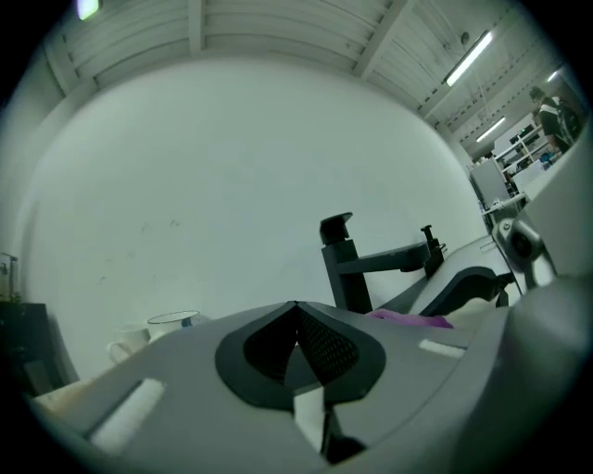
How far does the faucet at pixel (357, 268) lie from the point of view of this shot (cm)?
15.4 cm
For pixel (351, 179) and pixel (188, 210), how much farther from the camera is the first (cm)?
12.1 cm
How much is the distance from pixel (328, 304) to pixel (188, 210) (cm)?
31.2 cm
